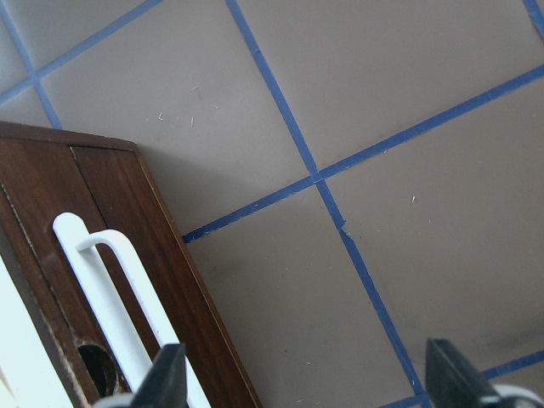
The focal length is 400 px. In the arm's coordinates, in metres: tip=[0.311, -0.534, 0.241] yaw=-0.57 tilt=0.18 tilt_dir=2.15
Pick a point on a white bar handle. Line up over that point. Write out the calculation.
White bar handle: pixel (78, 242)
Where the gripper would land: (327, 254)
Error right in the image ≈ -0.153 m
Error up in the image ≈ 0.034 m
Image right, in the arm's axes = (cos(yaw), sin(yaw)) = (cos(-0.57), sin(-0.57)) = (0.842, -0.540)
Image up, in the arm's axes = (-sin(yaw), cos(yaw)) = (0.540, 0.842)
Move = error right × image right + error up × image up = -0.153 × (0.842, -0.540) + 0.034 × (0.540, 0.842) = (-0.110, 0.111) m
Goal = tip + move = (0.311, -0.534) + (-0.110, 0.111) = (0.201, -0.423) m
Distance to move = √((-0.110)² + 0.111²) = 0.156 m
Lined up already (within 0.02 m)? 0.156 ≥ 0.02, so no
